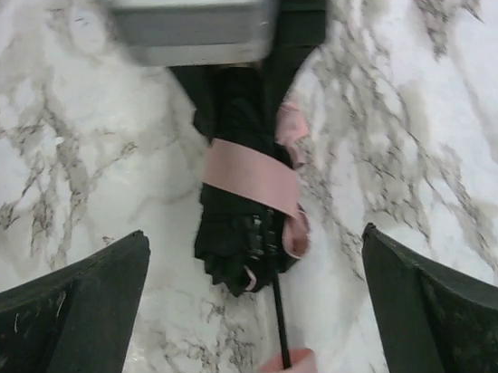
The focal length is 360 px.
Query: Does the thin dark shaft lie closer than 300 millimeters to the tips of the claw?
[a] Yes
[b] No
Result: a
Query: Find the left/right offset of the pale pink fabric compact umbrella relative to the tips of the gripper.
Result: 13 millimeters left
Query: How far ahead along the tool axis is the pale pink fabric compact umbrella from the TCP?
[a] 34 millimeters
[b] 72 millimeters
Result: b
